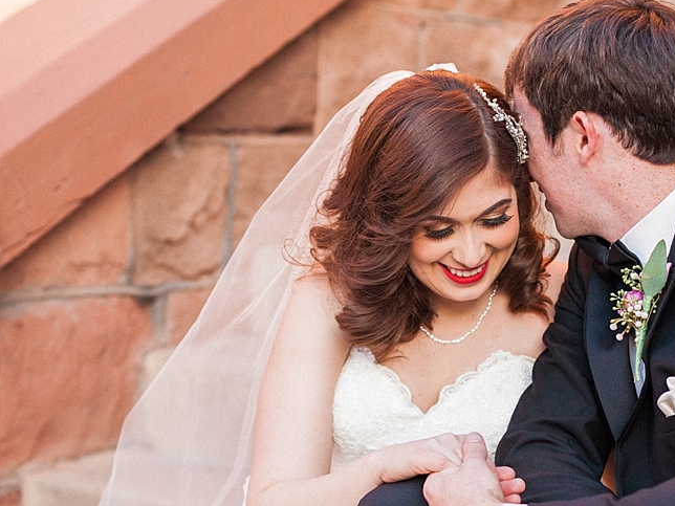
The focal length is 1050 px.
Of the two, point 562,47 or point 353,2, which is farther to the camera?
point 353,2

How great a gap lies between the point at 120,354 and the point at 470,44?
1798 mm

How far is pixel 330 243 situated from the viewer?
239cm

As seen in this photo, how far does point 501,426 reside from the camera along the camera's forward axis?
2298mm

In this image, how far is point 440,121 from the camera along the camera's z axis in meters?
2.12

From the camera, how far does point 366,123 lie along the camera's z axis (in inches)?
88.1

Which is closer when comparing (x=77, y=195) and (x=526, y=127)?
(x=526, y=127)

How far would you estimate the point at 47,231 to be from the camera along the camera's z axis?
2.87 m

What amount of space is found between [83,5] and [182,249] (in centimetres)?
77

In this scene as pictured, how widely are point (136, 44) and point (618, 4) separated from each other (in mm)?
1469

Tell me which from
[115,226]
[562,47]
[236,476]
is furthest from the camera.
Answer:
[115,226]

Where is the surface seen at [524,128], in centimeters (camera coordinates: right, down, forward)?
(39, -26, 218)

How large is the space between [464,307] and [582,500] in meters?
0.85

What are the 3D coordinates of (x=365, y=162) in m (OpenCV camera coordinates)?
(0.06, -0.19, 2.24)

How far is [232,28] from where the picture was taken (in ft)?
10.3

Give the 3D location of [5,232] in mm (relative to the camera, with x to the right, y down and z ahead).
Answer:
(-849, -53, 2741)

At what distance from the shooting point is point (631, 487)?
197cm

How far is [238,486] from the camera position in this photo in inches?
98.6

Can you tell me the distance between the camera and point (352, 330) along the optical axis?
231 centimetres

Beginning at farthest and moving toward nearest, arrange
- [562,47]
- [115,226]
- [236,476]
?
[115,226]
[236,476]
[562,47]

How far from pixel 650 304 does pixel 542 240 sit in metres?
0.53

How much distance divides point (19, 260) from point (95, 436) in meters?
0.59

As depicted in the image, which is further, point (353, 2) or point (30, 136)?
point (353, 2)
